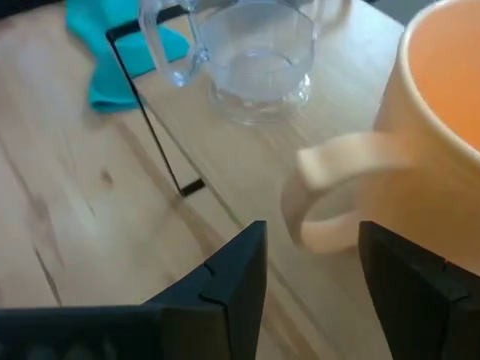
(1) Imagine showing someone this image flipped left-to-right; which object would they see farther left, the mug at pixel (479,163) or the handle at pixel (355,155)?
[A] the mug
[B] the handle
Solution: A
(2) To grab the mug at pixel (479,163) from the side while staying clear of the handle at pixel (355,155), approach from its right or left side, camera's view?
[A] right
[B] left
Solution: A
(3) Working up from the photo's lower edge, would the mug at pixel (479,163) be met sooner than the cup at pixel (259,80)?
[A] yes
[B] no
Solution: A
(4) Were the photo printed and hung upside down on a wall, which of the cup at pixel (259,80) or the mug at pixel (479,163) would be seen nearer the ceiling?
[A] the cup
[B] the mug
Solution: B
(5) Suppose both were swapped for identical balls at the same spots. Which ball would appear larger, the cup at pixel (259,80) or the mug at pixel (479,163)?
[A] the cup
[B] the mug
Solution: B
